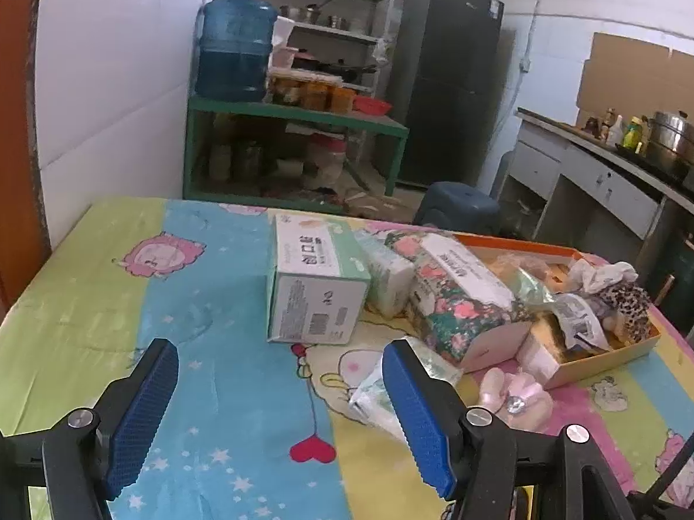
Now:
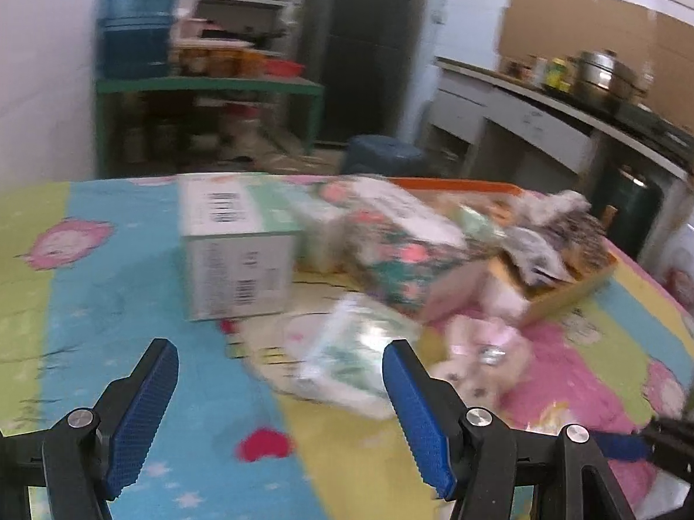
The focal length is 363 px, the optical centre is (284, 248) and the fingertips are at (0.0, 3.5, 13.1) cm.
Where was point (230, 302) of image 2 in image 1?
[304, 330]
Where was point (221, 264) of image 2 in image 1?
[301, 298]
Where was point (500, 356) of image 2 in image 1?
[521, 406]
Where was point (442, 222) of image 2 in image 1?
[495, 283]
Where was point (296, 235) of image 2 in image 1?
[368, 281]
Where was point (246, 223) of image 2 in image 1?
[326, 266]
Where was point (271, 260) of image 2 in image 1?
[343, 301]
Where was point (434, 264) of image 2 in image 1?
[480, 321]
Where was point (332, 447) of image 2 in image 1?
[367, 461]
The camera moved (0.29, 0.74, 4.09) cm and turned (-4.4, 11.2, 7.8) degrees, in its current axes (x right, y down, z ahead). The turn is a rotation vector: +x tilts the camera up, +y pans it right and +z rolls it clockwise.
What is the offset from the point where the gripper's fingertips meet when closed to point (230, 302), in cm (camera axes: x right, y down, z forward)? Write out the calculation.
Match in image 1: (304, 330)
Lens distortion: too large to triangulate
Estimated depth ≈ 22.4 cm
Right of the camera = (x - centre x) * depth / focal length = (230 - 284) * 22.4 / 363 = -3.3 cm
Down from the camera = (y - centre y) * depth / focal length = (302 - 248) * 22.4 / 363 = 3.3 cm
From the fingertips = (right, down, depth) - fingertips = (-3.3, 3.3, 22.4) - (0.0, 3.5, 13.1) = (-3.3, -0.2, 9.3) cm
Between the fingers? no
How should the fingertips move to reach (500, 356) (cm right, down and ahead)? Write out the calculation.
Match in image 1: (521, 406)
Lens distortion: too large to triangulate
Estimated depth ≈ 18.2 cm
Right of the camera ≈ 13.0 cm
Down from the camera ≈ 6.4 cm
From the fingertips = (right, down, depth) - fingertips = (13.0, 6.4, 18.2) - (0.0, 3.5, 13.1) = (13.0, 2.9, 5.1) cm
Between the fingers? no
